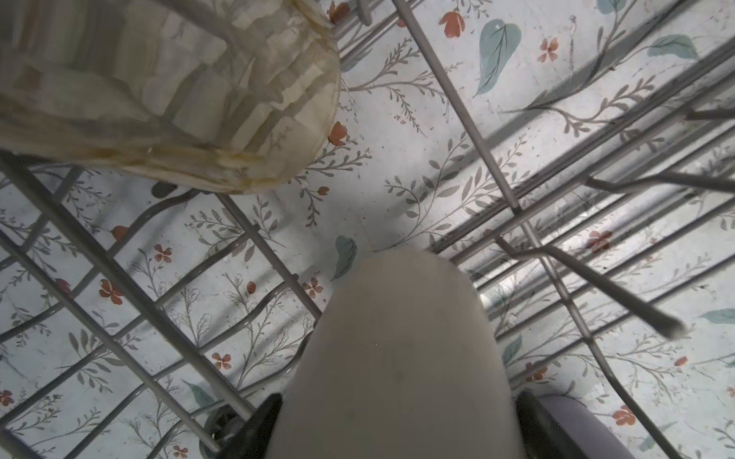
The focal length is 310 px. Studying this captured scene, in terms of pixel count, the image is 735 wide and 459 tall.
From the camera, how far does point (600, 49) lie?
0.470 ft

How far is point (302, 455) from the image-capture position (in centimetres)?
7.1

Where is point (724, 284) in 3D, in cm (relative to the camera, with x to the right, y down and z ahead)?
(21.2, 3.1, 16.4)

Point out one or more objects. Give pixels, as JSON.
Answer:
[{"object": "beige cup", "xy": [402, 364]}]

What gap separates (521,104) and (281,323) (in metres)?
0.18

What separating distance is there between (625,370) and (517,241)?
114 millimetres

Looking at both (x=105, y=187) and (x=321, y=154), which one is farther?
(x=105, y=187)

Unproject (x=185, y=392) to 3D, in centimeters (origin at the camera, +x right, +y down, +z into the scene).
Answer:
(-12.4, 10.6, 22.9)

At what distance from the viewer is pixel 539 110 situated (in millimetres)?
154

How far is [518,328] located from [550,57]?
0.469 ft

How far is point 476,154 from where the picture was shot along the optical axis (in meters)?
0.16

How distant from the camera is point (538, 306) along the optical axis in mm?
181

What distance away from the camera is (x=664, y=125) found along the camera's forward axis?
145 millimetres

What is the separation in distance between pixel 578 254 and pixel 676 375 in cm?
10.9

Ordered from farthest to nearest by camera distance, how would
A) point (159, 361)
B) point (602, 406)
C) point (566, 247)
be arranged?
point (159, 361), point (602, 406), point (566, 247)

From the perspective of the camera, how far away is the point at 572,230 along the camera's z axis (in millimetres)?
145

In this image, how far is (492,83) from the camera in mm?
154

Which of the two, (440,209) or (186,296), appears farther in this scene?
(186,296)
